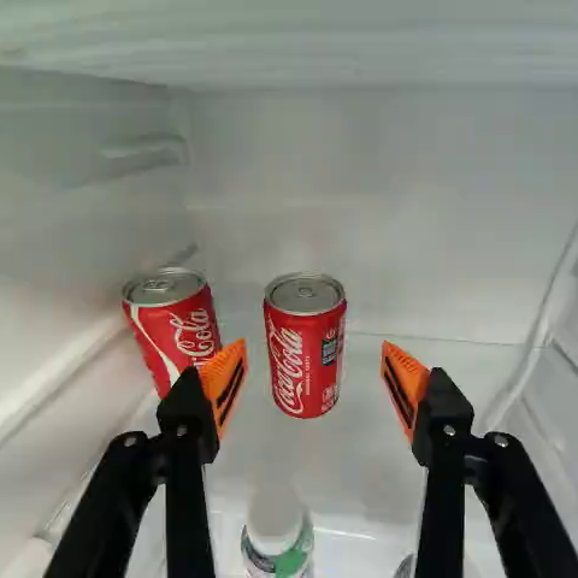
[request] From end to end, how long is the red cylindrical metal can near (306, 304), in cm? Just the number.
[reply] 11.3
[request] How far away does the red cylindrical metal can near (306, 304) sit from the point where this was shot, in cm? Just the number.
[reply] 19.0
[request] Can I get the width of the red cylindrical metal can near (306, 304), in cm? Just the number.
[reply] 5.5
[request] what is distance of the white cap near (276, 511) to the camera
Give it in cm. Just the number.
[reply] 20.4
